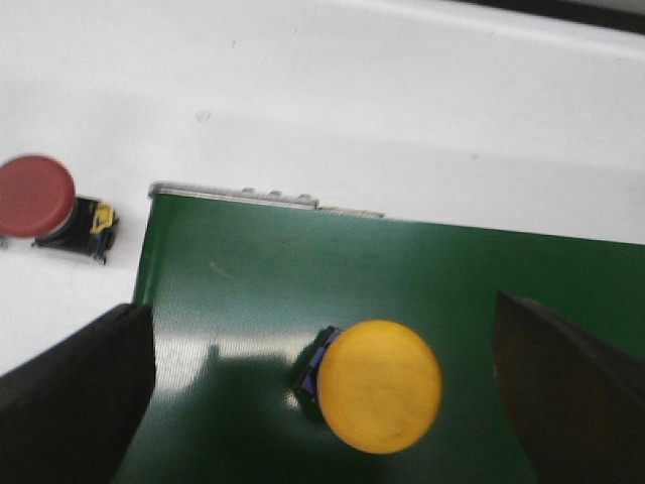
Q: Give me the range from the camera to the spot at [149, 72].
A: Approximately 32.4 cm.
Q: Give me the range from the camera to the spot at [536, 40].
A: Approximately 36.3 cm.
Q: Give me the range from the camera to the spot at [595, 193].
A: Approximately 33.3 cm.
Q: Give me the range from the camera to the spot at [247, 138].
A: Approximately 31.7 cm.
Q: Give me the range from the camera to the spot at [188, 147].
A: Approximately 31.1 cm.
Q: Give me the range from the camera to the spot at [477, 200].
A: Approximately 32.3 cm.
